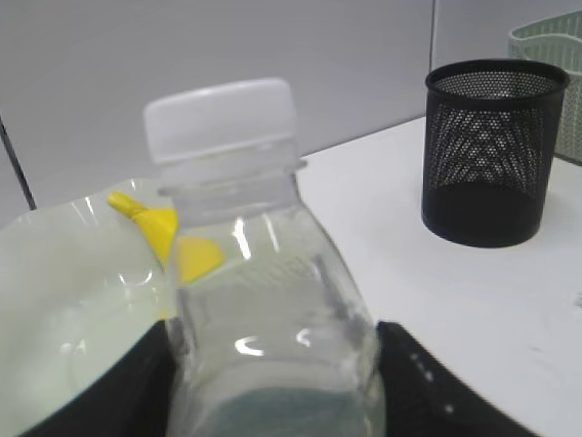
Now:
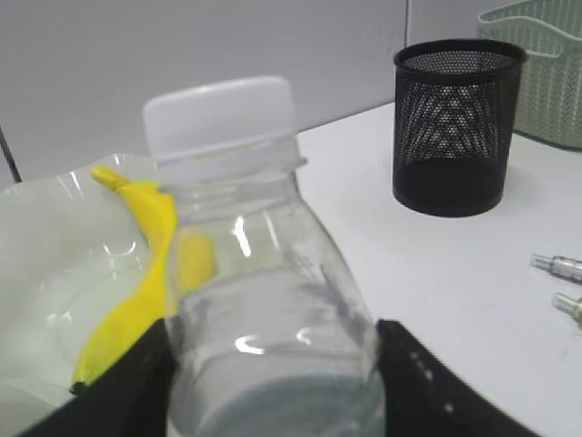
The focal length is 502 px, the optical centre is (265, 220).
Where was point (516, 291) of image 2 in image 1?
[562, 332]
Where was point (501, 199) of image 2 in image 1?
[539, 229]
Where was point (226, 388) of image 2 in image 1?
moved
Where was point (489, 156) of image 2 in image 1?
[527, 182]
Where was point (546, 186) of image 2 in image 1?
out of view
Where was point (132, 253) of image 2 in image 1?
[148, 283]
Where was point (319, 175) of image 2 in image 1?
[342, 199]
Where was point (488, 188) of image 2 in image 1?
[525, 216]
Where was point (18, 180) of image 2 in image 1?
[33, 207]
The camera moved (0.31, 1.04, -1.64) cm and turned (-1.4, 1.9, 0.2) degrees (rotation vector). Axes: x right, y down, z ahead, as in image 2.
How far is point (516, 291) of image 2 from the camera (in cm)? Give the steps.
In image 1: (562, 332)
Lens distortion: small
With the camera's turn undone = (562, 332) rotated by (1.4, -1.9, -0.2) degrees = (539, 316)
Parallax in y = 316 - 291 = 25 px
Pixels from centre = 316 - 220 = 96 px
Depth = (focal length * move down - pixels from centre * move ahead) / parallax = (502 * 1.04 - 96 * (-1.64)) / 25 = (522.08 - (-157.44)) / 25 = 679.52 / 25 = 27.2 cm
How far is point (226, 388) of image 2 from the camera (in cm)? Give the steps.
In image 1: it moved, so can't triangulate
Depth ≈ 9.8 cm
